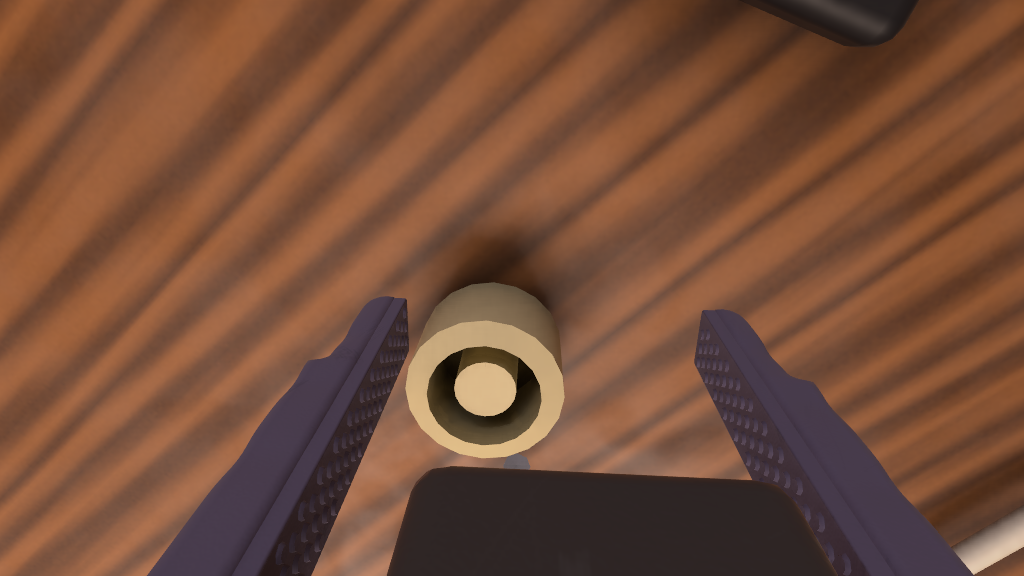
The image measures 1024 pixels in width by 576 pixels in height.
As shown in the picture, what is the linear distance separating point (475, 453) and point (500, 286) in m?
0.063

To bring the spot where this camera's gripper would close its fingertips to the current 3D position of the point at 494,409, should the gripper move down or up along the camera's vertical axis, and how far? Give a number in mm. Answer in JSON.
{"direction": "down", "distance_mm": 32}

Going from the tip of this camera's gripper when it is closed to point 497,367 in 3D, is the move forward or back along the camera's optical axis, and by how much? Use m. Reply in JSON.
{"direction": "forward", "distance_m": 0.039}

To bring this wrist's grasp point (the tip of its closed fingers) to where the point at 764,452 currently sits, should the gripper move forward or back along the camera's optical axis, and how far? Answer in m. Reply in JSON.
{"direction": "back", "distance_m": 0.052}

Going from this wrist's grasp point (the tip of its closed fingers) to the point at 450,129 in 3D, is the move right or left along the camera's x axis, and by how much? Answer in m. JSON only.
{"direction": "left", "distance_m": 0.033}

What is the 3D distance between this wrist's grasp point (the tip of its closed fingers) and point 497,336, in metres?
0.035

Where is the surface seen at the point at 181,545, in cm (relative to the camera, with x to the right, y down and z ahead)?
(-4.5, 3.5, 8.1)

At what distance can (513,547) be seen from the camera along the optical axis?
0.135 feet

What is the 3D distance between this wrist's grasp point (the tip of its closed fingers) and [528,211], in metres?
0.066

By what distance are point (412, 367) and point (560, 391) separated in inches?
2.05

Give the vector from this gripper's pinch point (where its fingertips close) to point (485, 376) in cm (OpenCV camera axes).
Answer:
(-2.1, 1.9, 4.1)

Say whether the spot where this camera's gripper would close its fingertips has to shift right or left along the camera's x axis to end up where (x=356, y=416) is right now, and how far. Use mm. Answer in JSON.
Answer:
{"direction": "left", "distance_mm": 42}

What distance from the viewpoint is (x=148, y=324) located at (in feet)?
0.800

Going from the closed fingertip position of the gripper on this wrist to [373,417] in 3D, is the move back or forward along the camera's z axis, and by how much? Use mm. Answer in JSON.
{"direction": "back", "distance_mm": 34}

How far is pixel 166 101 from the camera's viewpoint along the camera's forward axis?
0.690 feet

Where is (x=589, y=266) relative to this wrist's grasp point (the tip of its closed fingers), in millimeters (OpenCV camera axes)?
(18, -20, 59)

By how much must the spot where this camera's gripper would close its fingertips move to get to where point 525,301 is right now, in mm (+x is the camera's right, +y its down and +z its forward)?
(-6, -7, 56)

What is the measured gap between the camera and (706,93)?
0.664 feet

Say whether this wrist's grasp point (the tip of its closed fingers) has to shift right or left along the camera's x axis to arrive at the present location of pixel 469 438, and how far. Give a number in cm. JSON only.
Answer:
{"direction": "left", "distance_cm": 2.7}

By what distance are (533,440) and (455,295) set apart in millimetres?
61
